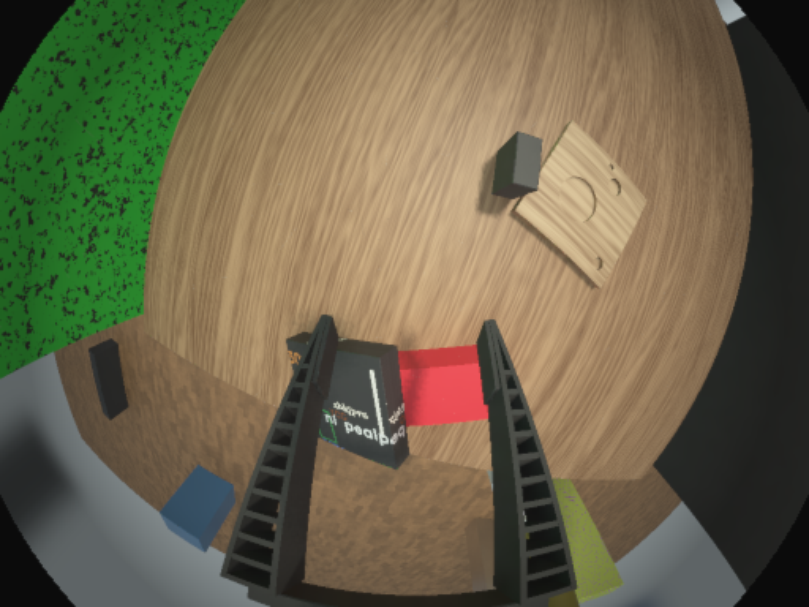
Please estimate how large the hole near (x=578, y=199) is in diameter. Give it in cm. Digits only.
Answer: 4
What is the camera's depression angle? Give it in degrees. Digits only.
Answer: 77
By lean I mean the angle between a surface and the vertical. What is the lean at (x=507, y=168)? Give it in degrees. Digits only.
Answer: 1
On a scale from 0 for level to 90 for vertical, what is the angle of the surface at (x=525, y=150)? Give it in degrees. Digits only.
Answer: 2
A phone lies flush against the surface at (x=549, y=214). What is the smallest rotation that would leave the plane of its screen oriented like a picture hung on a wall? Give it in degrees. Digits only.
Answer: 90
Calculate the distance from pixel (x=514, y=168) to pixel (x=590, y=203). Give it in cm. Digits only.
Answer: 11
